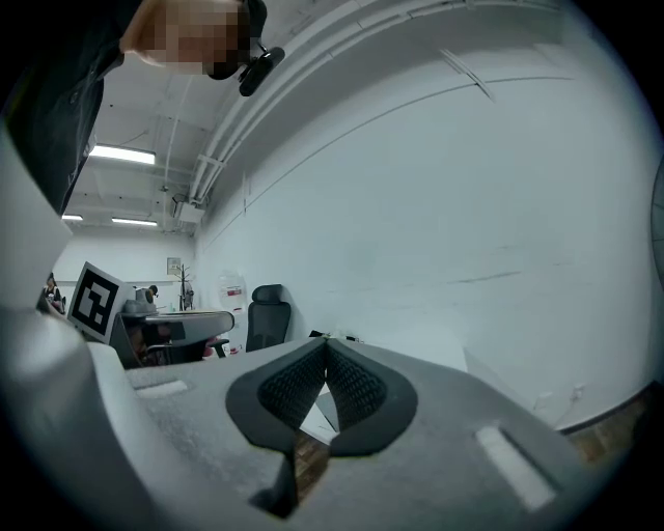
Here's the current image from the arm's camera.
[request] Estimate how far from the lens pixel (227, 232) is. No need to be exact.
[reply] About 220 cm.
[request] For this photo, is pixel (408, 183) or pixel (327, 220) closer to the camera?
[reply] pixel (408, 183)
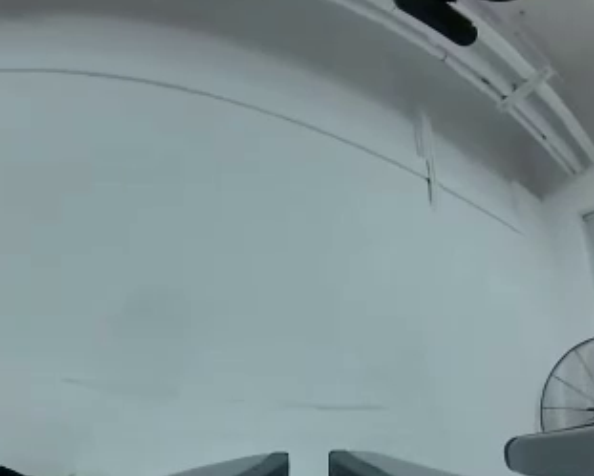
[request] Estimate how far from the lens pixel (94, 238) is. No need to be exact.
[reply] About 77 cm.
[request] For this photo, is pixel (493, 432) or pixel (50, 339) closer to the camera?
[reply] pixel (50, 339)
